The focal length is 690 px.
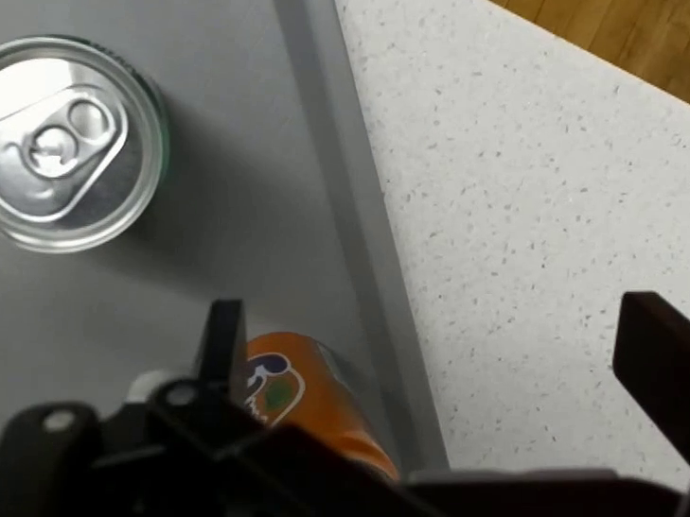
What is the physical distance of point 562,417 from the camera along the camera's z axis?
1.175 feet

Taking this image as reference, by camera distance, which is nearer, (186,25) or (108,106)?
(108,106)

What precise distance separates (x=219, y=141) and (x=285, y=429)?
201 mm

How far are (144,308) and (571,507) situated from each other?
0.230 m

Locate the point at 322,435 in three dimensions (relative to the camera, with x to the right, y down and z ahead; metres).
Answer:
(-0.007, 0.055, 0.218)

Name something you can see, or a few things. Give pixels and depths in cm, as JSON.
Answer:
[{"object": "orange can", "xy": [306, 381], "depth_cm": 25.6}, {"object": "green can", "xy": [54, 149], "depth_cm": 16.9}]

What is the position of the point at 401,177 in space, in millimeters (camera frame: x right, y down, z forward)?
(25, -36, 305)

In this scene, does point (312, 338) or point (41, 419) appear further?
point (312, 338)

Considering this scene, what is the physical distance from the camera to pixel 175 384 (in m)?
0.115

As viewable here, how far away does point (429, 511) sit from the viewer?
8.0cm

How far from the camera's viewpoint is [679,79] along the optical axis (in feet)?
4.259

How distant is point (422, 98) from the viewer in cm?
29.8

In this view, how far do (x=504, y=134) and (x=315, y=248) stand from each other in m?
0.098

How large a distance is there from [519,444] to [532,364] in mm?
44

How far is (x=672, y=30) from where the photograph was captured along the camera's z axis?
1.268 meters

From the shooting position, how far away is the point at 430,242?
0.316 m

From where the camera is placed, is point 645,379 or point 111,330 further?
point 111,330

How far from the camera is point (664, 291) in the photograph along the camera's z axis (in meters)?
0.353
